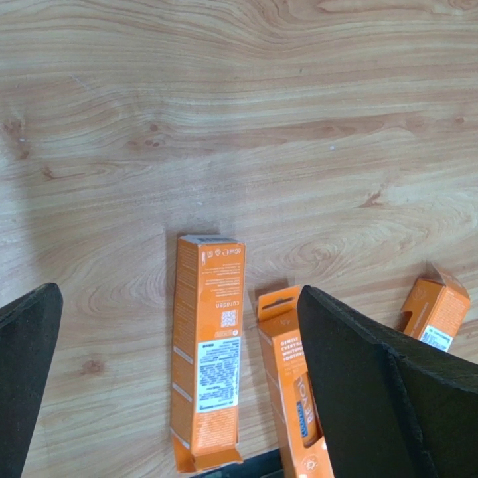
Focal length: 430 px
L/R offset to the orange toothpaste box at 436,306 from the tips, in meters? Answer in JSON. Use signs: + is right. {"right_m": 0.213}
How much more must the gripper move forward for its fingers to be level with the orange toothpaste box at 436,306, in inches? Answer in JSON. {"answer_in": 4.3}
